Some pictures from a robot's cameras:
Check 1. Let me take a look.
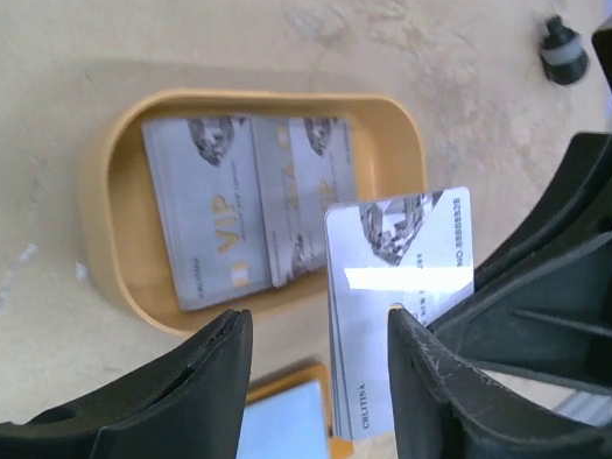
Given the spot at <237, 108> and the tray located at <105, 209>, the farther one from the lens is the spot at <237, 108>.
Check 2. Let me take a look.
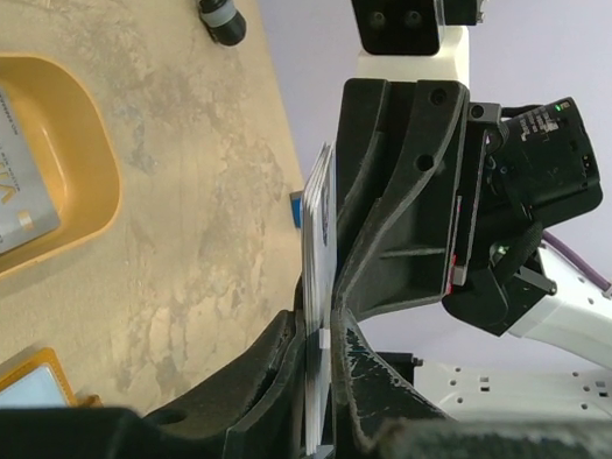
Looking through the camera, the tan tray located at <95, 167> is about 12.6 inches away.
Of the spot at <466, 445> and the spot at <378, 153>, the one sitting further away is the spot at <378, 153>.
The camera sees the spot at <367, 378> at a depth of 3.5 inches.
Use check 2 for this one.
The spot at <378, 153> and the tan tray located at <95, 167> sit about 7.4 inches from each other.
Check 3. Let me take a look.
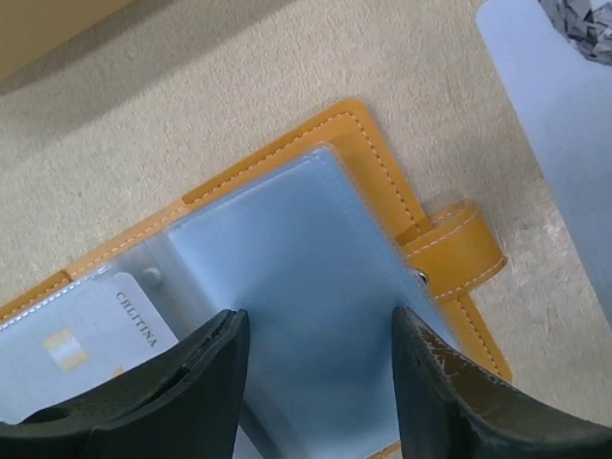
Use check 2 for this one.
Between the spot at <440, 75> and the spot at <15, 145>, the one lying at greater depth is the spot at <15, 145>.
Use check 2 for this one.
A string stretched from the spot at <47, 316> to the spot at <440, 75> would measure 10.2 inches.
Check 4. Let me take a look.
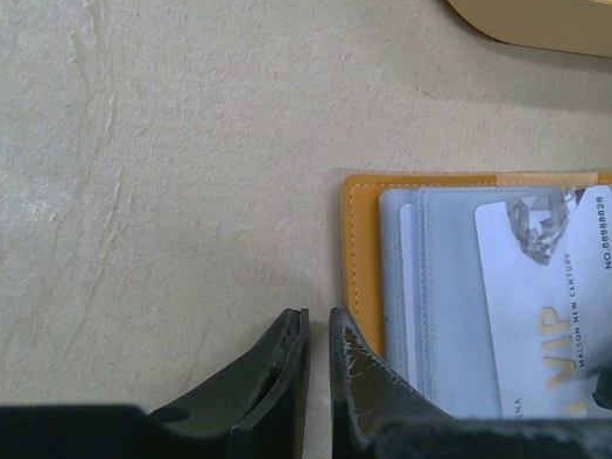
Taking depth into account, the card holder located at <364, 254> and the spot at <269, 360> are 2.5 inches apart.
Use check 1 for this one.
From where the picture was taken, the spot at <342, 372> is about 6.7 inches away.
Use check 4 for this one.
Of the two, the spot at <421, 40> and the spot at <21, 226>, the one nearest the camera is the spot at <21, 226>.
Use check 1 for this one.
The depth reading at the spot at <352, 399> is 6.8 inches.
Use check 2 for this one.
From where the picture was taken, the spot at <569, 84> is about 25.1 inches away.
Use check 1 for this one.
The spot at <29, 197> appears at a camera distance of 8.2 inches.
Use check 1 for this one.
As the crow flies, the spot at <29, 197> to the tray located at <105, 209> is 1.8 inches.
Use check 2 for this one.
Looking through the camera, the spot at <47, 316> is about 12.0 inches away.
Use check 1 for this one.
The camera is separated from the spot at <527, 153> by 18.7 inches.
